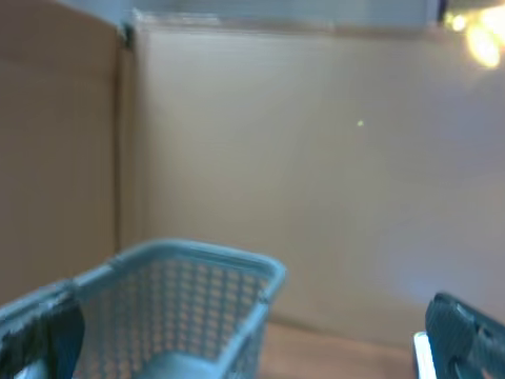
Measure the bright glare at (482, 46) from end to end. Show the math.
Physical span ~ 9.8 cm
Endpoints: (470, 27), (496, 66)
Apparent span = sqrt((496 - 470)**2 + (66 - 27)**2) = 47 px
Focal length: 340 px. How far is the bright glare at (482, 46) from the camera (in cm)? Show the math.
Depth = focal length * physical span / apparent span = 340 * 9.8 / 47 = 70.9 cm
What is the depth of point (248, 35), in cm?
84.1
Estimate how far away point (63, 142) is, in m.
0.740
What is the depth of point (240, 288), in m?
0.698
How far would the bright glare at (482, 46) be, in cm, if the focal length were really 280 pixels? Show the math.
Depth = focal length * physical span / apparent span = 280 * 9.8 / 47 = 58.4 cm
